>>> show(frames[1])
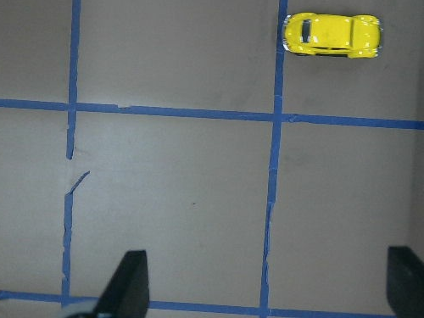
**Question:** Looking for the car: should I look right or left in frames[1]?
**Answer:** right

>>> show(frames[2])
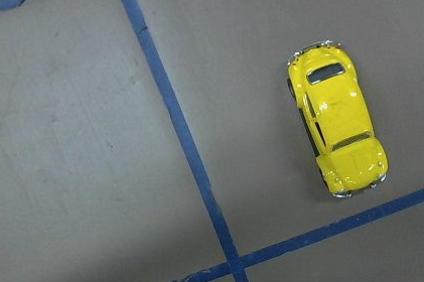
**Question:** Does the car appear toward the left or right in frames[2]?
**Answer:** right

